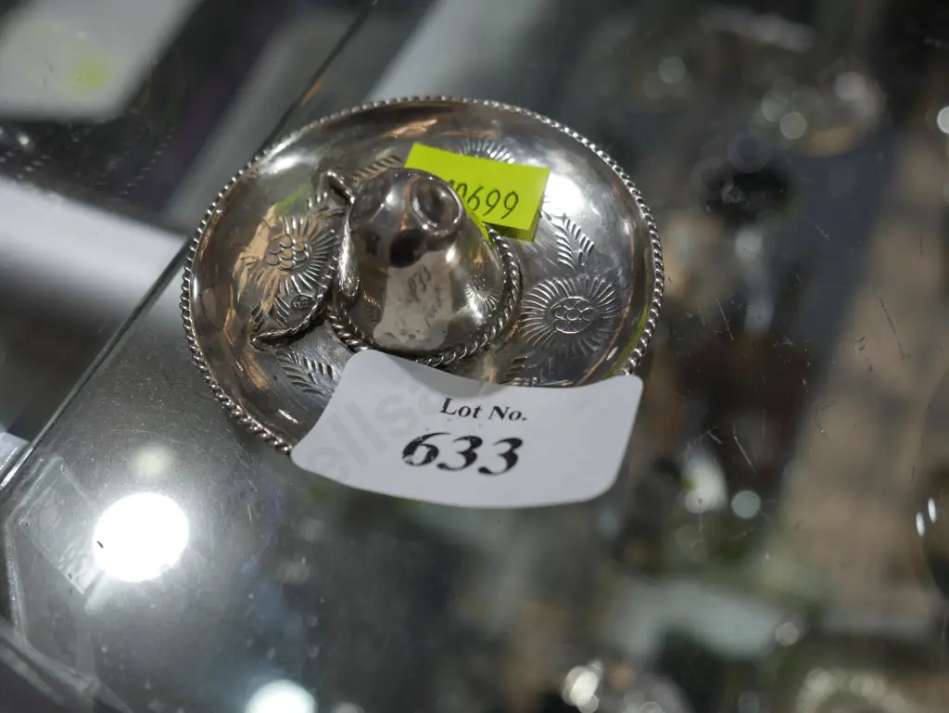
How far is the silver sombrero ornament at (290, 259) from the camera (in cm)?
16.8
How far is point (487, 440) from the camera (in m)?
0.154
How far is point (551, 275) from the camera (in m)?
0.157
